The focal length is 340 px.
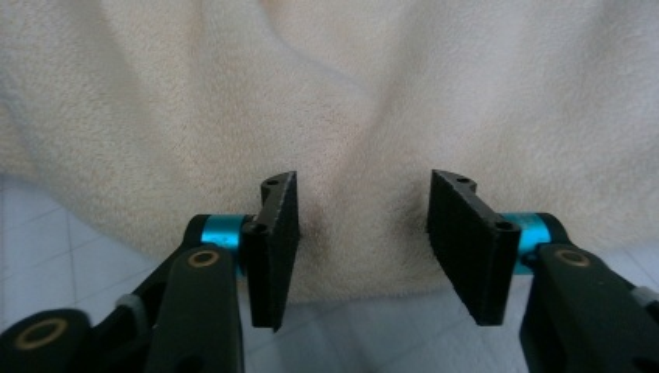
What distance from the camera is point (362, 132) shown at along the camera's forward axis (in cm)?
11.9

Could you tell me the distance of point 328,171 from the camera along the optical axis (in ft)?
0.365

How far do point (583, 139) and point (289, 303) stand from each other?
117 millimetres

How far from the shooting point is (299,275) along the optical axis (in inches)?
3.86

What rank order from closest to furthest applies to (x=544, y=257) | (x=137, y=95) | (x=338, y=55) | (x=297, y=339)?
1. (x=544, y=257)
2. (x=297, y=339)
3. (x=137, y=95)
4. (x=338, y=55)

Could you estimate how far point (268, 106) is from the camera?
118 millimetres

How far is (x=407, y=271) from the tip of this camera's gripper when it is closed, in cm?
2.6

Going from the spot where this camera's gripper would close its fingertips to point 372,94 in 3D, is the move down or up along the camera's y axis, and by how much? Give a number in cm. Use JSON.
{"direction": "up", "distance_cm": 4.2}

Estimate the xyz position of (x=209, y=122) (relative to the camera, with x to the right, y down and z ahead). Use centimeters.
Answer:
(-4.2, -2.2, 11.8)

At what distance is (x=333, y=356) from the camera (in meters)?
0.099

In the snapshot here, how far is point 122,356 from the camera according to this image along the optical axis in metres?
0.052

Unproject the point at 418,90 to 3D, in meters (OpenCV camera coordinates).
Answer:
(0.032, -0.034, 0.121)

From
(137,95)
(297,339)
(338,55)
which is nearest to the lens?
(297,339)

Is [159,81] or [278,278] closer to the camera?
[278,278]

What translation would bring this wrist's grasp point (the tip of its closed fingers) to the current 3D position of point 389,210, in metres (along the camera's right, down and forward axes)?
(0.009, 0.001, -0.014)

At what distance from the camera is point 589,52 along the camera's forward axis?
13.2cm

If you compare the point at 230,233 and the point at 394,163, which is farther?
the point at 394,163

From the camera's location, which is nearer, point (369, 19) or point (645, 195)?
point (645, 195)

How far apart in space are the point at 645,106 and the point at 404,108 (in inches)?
3.62

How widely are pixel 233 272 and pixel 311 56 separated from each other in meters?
0.105

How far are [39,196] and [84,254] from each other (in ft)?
0.117

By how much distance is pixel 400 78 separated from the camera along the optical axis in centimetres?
12.9

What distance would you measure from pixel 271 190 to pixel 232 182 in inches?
1.06

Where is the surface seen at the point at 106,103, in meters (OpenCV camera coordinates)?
(-0.077, -0.028, 0.115)

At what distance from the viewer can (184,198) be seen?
10.3 centimetres

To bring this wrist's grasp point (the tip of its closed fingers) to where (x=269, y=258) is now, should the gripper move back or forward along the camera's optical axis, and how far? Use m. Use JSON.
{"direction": "back", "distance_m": 0.045}

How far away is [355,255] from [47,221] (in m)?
0.114
